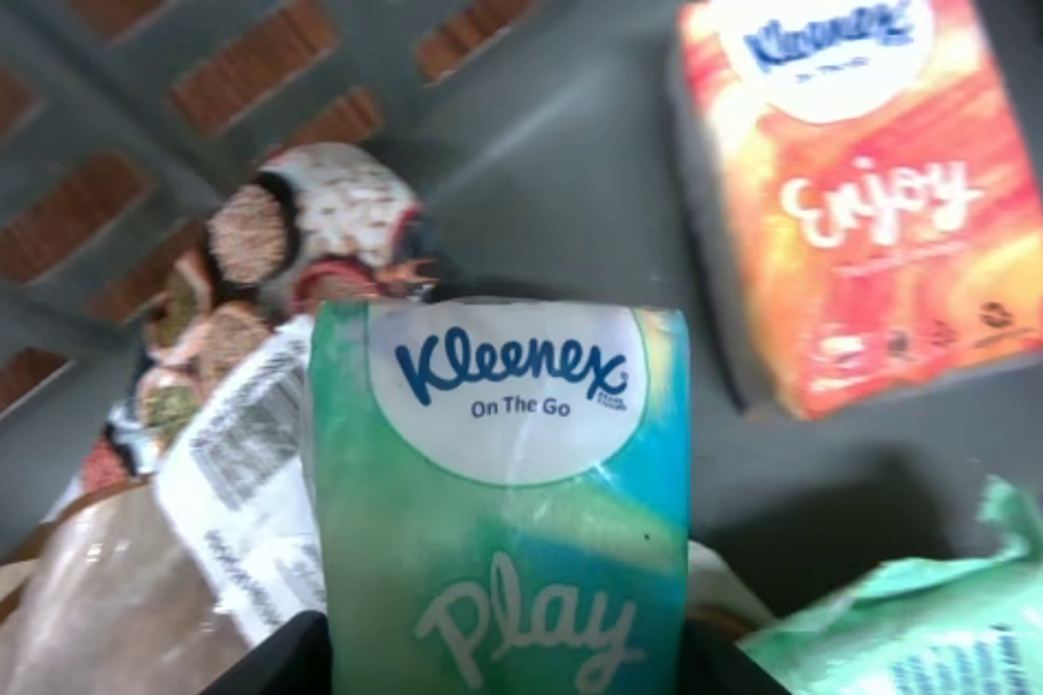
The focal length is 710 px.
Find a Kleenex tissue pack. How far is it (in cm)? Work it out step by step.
Pixel: (502, 408)
Edges: (323, 544), (684, 544)
Apparent size = 684 - 323 = 361 px
Real size ≈ 4.0 cm
Depth = focal length × real size / apparent size = 710 × 4.0 / 361 = 7.9 cm
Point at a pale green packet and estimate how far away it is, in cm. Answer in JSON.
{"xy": [941, 665], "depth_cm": 10.5}
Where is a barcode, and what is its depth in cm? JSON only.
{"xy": [244, 446], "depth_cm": 11.2}
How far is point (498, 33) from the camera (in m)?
0.124
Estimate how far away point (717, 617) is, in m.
0.117
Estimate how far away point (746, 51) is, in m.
0.124
